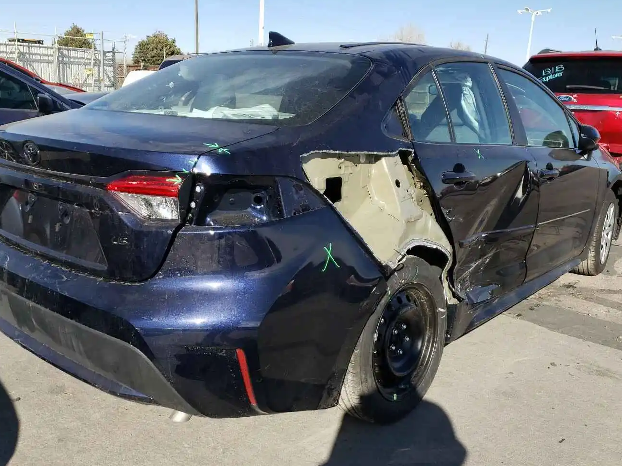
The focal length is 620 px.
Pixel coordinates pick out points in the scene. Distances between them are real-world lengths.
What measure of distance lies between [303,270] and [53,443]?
53.1 inches

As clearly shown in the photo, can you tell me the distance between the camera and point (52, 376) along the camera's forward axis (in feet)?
10.1

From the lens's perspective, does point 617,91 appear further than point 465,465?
Yes

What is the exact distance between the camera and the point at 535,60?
24.7ft

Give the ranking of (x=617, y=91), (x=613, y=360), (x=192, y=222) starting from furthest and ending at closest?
(x=617, y=91) → (x=613, y=360) → (x=192, y=222)

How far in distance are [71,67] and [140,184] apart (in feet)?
85.3

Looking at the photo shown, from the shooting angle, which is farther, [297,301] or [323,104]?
[323,104]

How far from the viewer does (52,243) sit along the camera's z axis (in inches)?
92.6

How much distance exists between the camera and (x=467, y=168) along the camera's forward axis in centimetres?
300

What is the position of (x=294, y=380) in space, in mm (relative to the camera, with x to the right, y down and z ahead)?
(-59, 519, 2174)

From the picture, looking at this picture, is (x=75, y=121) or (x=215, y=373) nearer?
(x=215, y=373)

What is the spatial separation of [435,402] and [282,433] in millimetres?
812

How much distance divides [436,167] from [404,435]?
47.6 inches

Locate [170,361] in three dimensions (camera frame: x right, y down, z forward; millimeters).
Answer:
(-454, 417, 2000)

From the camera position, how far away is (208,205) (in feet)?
6.59

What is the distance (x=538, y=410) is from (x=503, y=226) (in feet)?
3.14

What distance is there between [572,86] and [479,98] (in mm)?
4381

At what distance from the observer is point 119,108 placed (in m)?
2.86

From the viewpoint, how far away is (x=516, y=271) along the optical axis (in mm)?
3623

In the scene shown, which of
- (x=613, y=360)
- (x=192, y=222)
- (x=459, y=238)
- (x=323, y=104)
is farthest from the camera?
(x=613, y=360)

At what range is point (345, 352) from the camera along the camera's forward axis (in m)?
2.32

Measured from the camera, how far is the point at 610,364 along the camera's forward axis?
11.9ft

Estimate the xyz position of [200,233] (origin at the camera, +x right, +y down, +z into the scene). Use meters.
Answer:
(-0.36, 0.00, 2.00)
